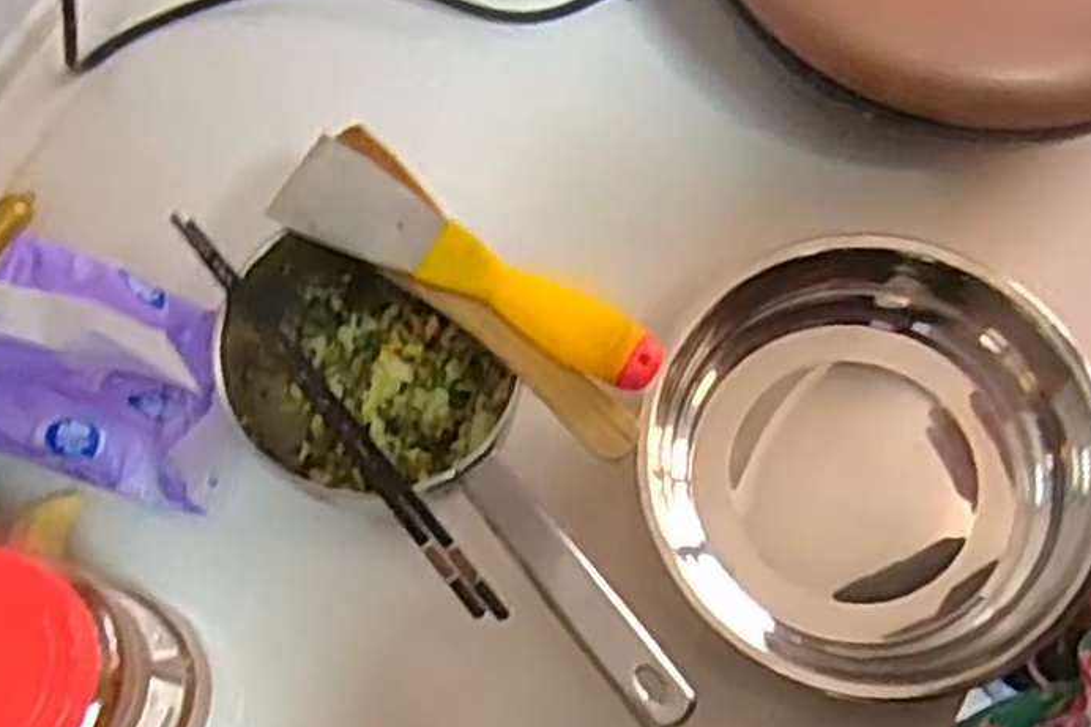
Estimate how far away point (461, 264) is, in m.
0.505
